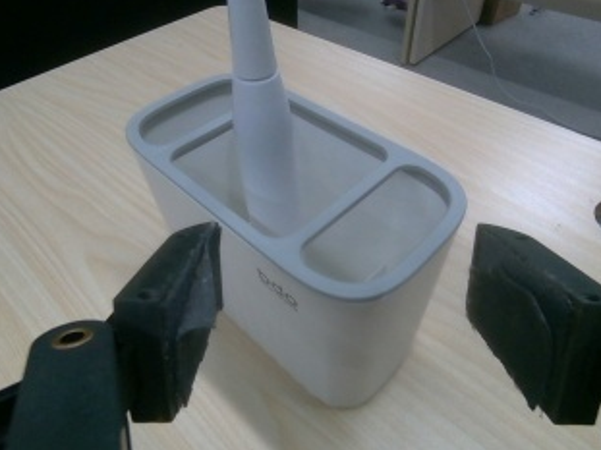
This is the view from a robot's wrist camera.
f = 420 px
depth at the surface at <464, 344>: 23.7 centimeters.
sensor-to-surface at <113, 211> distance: 31.3 centimeters.
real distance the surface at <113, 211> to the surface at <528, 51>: 194.9 centimeters.
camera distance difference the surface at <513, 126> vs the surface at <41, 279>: 9.4 centimeters.
